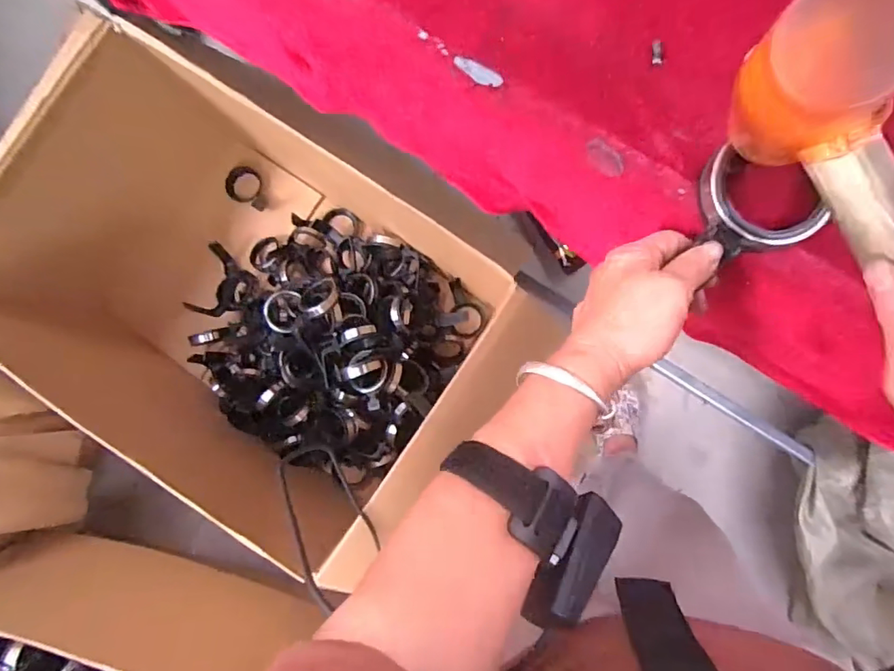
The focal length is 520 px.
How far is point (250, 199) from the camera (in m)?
1.04
